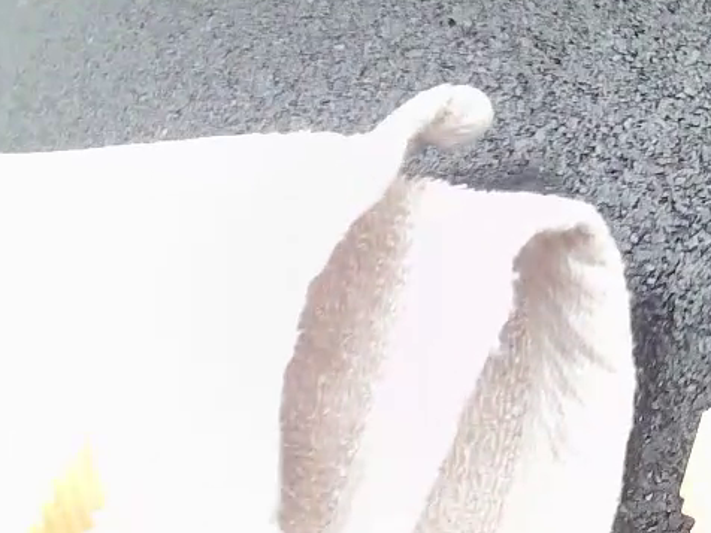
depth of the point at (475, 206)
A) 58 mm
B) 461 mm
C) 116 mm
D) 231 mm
C) 116 mm
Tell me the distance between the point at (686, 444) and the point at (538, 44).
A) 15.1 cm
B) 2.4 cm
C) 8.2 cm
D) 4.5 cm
C) 8.2 cm
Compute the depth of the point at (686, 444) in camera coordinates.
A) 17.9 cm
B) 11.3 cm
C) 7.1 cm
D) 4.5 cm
B) 11.3 cm
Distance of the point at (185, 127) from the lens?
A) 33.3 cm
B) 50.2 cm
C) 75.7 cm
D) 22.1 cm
D) 22.1 cm
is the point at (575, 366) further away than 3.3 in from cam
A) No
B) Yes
B) Yes
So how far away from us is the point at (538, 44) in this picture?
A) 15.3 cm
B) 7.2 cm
A) 15.3 cm
